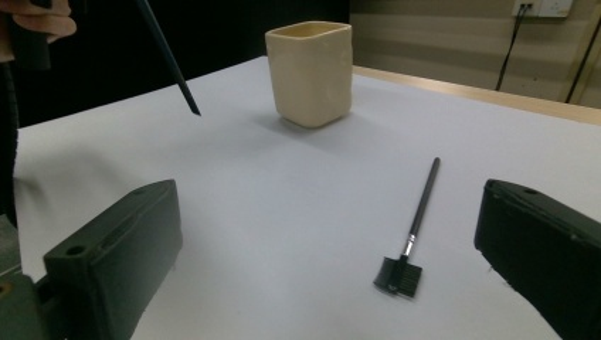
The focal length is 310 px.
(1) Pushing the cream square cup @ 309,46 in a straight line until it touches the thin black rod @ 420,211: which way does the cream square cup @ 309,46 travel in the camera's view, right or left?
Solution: right
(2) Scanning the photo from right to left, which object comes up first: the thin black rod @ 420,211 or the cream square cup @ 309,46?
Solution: the thin black rod
